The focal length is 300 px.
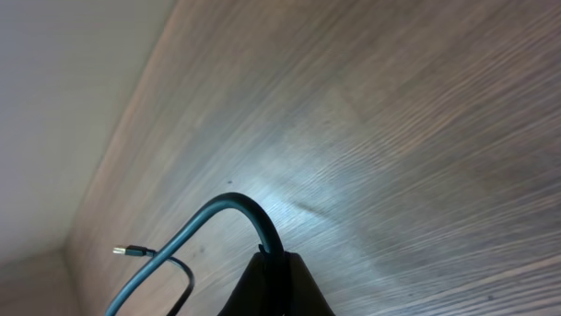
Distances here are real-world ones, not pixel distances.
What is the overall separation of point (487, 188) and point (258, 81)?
0.264 metres

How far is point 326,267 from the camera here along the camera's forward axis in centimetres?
33.8

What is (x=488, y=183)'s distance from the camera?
0.234 m

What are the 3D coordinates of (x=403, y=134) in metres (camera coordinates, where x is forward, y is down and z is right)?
(0.271, -0.021, 0.111)

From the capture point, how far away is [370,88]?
0.285 meters

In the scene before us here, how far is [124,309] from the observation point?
0.715 meters

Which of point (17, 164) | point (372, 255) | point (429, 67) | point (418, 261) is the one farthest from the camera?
point (17, 164)

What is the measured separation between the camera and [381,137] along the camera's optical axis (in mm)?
283

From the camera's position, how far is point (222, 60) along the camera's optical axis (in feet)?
1.340

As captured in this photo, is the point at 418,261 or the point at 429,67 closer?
the point at 429,67

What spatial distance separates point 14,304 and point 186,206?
79.6 centimetres

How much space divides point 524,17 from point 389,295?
10.18 inches

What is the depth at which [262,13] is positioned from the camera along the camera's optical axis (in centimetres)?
35.7

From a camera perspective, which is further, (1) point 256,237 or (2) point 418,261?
(1) point 256,237

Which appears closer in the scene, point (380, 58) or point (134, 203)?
point (380, 58)

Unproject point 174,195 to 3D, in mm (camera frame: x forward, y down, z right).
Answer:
(521, 66, -185)

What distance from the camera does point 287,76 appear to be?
0.344 m

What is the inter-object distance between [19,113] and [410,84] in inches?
23.46

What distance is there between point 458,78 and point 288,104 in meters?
0.172

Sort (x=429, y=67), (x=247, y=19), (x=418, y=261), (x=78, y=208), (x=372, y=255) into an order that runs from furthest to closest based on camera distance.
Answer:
1. (x=78, y=208)
2. (x=247, y=19)
3. (x=372, y=255)
4. (x=418, y=261)
5. (x=429, y=67)

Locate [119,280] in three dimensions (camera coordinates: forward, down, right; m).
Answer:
(0.718, 0.297, -0.391)

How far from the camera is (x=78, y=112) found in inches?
21.76

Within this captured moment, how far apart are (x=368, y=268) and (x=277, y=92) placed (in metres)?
0.218
